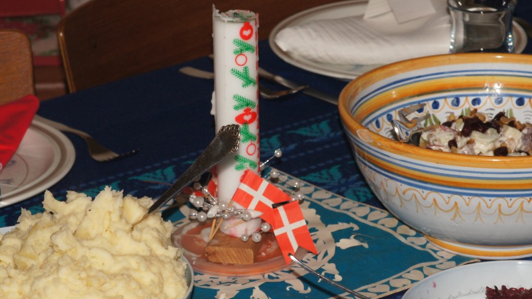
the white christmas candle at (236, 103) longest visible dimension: 0.25 m
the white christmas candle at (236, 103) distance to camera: 1.38 m
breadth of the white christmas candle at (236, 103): 0.05 m
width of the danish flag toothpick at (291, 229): 0.04 m
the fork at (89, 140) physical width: 0.02 m
